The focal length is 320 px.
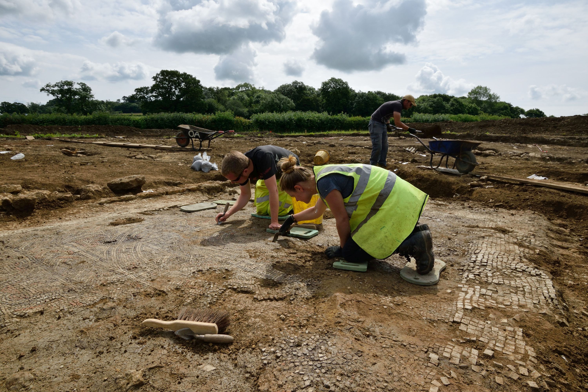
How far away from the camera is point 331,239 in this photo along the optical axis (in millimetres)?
3654

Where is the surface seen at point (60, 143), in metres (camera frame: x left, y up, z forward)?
(7.81, 1.76, 10.71)

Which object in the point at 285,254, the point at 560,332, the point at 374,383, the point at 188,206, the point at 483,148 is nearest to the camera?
the point at 374,383

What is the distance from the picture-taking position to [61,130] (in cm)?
1834

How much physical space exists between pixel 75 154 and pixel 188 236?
6.71m

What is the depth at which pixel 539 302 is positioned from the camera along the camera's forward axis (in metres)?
2.30

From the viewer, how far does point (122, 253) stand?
10.3 feet

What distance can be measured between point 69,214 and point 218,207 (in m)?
2.06

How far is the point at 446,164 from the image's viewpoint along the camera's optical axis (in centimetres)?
776

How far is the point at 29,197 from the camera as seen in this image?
448cm

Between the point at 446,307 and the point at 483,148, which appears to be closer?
the point at 446,307

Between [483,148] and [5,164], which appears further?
[483,148]

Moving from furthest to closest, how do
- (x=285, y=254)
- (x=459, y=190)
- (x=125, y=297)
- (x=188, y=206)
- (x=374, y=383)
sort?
(x=459, y=190)
(x=188, y=206)
(x=285, y=254)
(x=125, y=297)
(x=374, y=383)

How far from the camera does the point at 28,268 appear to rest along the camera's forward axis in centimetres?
283

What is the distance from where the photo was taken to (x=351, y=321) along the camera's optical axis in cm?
206

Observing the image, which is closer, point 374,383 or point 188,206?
point 374,383

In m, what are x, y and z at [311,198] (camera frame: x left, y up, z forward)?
(-0.21, -0.03, 3.77)

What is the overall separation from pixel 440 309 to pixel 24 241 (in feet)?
13.4

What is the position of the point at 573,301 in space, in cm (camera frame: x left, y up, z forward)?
(-215, -81, 246)

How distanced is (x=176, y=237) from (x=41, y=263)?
3.95 feet

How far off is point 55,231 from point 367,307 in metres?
3.64

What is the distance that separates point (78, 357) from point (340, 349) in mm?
1495

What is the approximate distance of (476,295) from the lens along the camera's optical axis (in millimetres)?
2416
